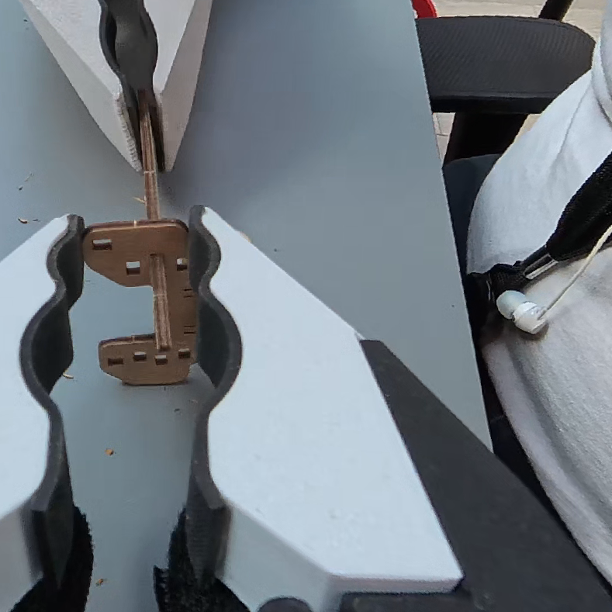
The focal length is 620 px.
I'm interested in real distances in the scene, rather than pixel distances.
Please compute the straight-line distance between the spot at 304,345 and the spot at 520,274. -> roughly 23.3 cm
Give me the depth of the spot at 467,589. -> roughly 7.0 cm
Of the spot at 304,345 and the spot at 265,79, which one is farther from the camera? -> the spot at 265,79
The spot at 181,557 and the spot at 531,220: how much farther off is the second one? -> roughly 16.7 cm
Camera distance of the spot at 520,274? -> roughly 31.1 cm
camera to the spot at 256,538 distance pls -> roughly 7.0 cm
